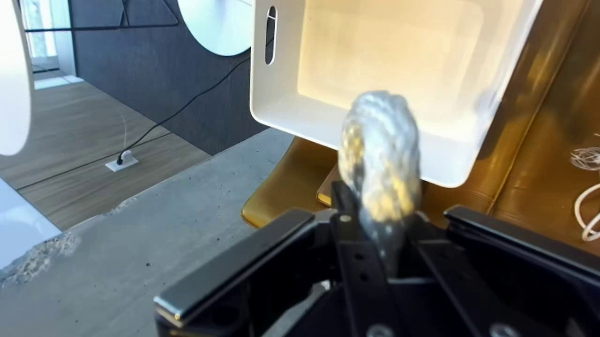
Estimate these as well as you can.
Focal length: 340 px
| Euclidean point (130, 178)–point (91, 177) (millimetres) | 177 |
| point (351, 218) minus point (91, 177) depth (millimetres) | -1613 |
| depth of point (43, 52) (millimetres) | 2496 |
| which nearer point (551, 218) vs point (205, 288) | point (205, 288) |
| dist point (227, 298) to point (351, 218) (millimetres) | 55 |
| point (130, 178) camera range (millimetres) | 1788 |
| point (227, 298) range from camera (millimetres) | 90 |
